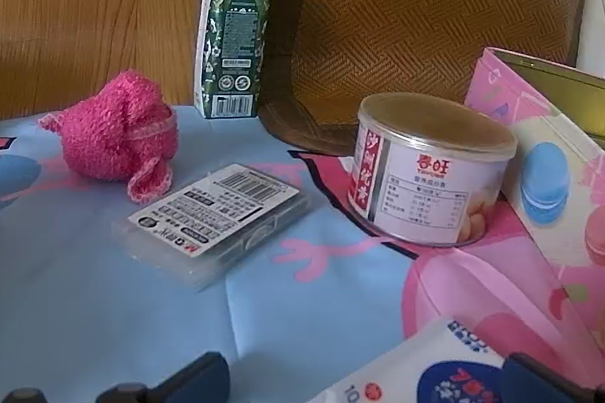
1. Is the round can's width bigger than 4 cm? True or false?
true
2. distance from the round can at pixel (x=429, y=162) to the pink knitted soft toy at pixel (x=116, y=136)? (Unit: centimetres)
about 15.5 cm
